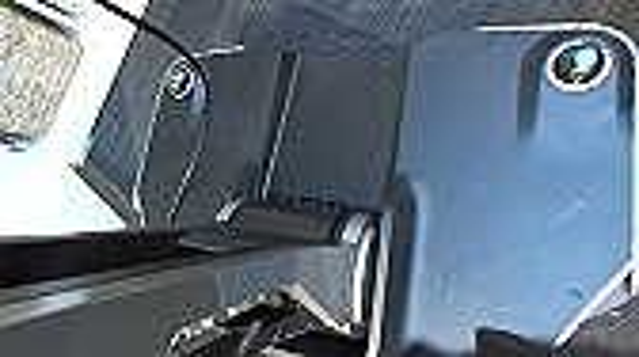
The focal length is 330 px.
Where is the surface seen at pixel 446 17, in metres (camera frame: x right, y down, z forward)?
(0.276, -0.334, 0.669)

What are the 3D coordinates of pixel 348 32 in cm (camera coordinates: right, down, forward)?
(8.5, -33.8, 75.0)

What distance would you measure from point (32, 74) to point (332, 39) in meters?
0.79

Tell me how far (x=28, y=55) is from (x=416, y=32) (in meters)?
0.96

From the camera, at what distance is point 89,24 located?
895 millimetres

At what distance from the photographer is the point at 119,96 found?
40.73 inches

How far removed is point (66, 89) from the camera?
0.93 metres

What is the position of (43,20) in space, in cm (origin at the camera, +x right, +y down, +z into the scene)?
(-68.4, -41.3, 84.5)

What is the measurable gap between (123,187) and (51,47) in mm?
413

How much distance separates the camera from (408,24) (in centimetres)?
69.9

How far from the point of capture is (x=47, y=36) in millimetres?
853

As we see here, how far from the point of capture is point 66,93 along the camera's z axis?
93.5cm

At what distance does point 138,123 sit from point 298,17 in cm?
56.7

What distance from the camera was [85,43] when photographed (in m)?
0.91

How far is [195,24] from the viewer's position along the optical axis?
0.93 m

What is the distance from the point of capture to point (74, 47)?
0.90 meters

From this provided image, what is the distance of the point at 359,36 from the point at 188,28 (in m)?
0.51
